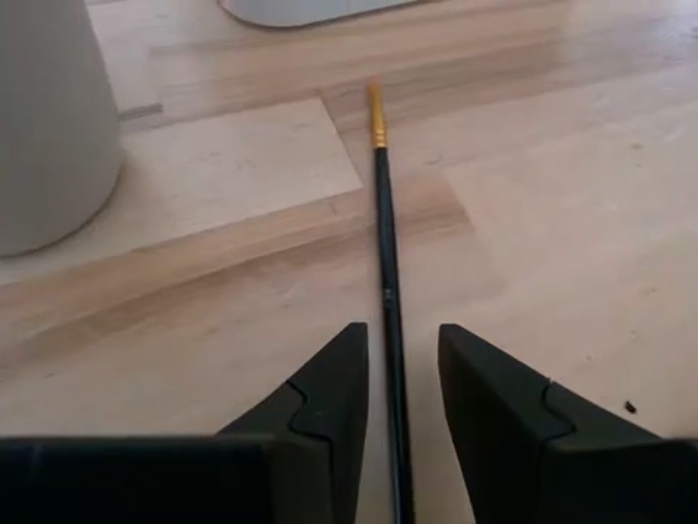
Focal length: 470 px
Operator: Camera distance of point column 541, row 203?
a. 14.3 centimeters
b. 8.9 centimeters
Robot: a
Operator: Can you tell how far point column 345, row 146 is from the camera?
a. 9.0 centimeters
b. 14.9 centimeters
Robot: b
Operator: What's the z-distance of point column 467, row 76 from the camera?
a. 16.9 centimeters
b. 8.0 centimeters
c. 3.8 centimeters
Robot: a
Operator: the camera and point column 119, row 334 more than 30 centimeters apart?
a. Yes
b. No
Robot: b
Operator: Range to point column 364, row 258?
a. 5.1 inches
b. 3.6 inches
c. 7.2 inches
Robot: a
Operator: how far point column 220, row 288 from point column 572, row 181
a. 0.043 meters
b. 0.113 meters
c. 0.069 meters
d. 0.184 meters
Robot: b
